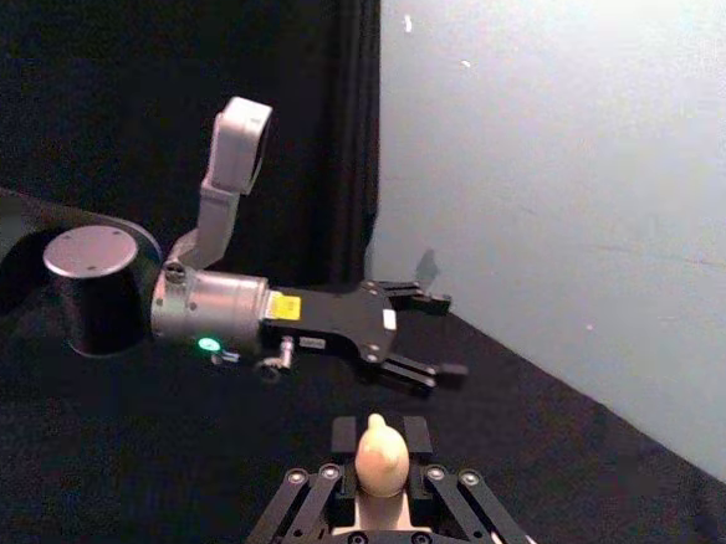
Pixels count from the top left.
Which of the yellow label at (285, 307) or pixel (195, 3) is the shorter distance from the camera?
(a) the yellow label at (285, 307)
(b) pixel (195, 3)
(a)
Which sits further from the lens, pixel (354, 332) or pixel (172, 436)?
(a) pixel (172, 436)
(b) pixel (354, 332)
(a)
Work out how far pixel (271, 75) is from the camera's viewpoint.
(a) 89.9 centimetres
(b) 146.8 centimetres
(a)
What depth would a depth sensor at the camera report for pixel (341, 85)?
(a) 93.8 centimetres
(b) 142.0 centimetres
(a)
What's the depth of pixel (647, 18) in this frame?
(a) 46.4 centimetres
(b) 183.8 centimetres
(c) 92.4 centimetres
(a)
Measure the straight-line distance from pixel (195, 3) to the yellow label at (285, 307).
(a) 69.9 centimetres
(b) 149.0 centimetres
(a)
